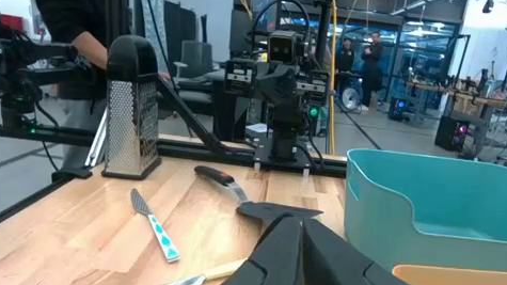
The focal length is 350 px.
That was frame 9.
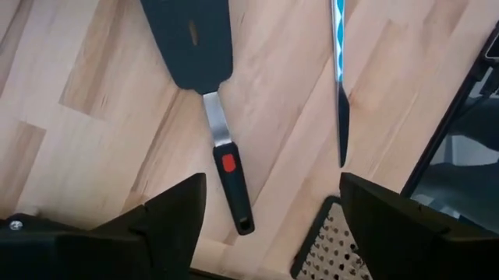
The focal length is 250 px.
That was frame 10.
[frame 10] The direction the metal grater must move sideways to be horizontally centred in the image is left.
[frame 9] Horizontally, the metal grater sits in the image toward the left.
